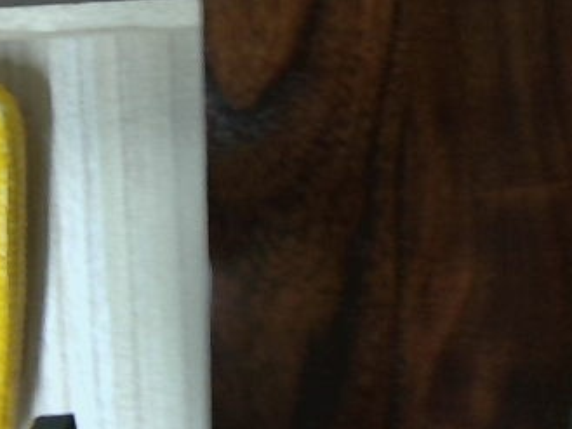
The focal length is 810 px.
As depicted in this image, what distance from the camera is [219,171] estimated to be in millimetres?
229

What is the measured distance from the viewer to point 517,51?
0.226 m

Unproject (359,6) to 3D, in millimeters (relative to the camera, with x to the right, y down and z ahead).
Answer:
(20, -58, 222)

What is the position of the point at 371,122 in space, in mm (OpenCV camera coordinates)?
(24, -26, 228)

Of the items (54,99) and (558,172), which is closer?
(558,172)

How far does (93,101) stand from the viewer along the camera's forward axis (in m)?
0.320

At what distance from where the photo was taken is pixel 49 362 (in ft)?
1.117

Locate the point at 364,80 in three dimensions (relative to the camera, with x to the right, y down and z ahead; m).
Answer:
(0.022, -0.038, 0.226)

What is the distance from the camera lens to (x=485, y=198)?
0.233 metres

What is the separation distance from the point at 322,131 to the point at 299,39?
2.7 centimetres

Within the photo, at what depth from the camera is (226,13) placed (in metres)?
0.220

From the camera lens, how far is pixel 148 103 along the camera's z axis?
31.8cm

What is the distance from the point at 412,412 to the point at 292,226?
6.6cm

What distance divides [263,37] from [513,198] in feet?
0.279

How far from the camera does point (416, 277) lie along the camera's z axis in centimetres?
23.7

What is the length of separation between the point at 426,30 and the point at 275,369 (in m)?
0.107

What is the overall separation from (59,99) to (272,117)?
130mm

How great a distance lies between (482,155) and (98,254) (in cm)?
17.0

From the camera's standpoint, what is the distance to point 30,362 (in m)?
0.341

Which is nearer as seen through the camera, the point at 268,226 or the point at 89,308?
the point at 268,226

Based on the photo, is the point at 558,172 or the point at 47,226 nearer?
the point at 558,172
